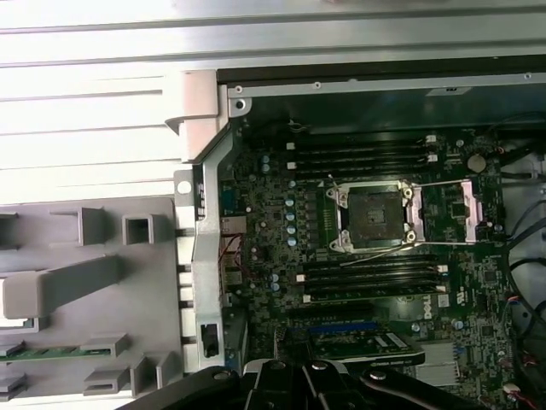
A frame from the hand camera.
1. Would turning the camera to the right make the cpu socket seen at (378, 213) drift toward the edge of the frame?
No.
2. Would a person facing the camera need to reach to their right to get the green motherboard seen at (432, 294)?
No.
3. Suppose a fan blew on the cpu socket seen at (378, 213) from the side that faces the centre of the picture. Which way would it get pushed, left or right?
Right.
